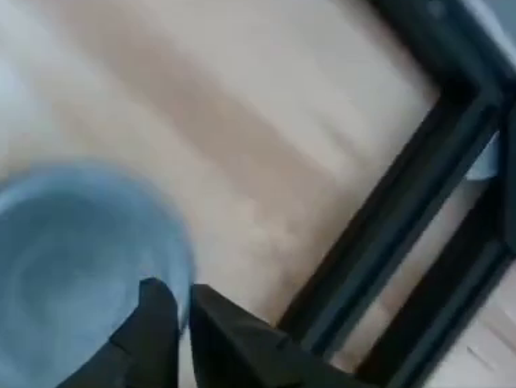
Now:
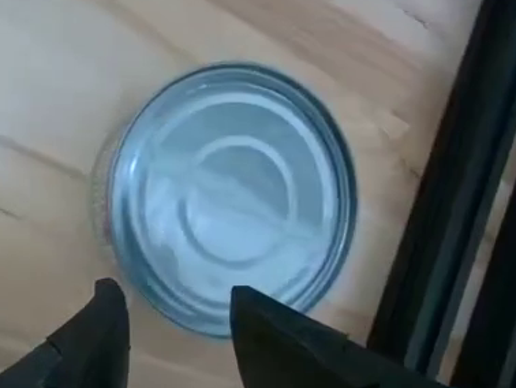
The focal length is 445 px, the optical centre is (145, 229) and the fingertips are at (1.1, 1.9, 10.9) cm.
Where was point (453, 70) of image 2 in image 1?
[363, 198]
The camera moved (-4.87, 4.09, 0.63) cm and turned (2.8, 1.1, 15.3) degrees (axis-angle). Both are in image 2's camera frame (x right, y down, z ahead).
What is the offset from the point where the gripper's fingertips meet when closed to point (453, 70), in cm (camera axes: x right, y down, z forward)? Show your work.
Match in image 1: (363, 198)
Lens distortion: small
With the camera's turn undone = (363, 198) rotated by (-2.8, -1.1, -15.3) degrees = (339, 165)
Disparity in x = 339 - 453 = -114 px
Pixels from centre = 339 - 145 = 194 px
Depth = (focal length * move right - pixels from centre * move ahead) / disparity = (445 * (-4.87) - 194 * 0.63) / (-114) = (-2167.15 - 122.22) / (-114) = -2289.37 / (-114) = 20.1 cm
Right of the camera: about 14.1 cm
Down from the camera: about -7.3 cm
Offset = (right, down, depth) - fingertips = (14.1, -7.3, 20.1) - (1.1, 1.9, 10.9) = (13.0, -9.2, 9.2) cm
Would closing now pinch that exact spot? no
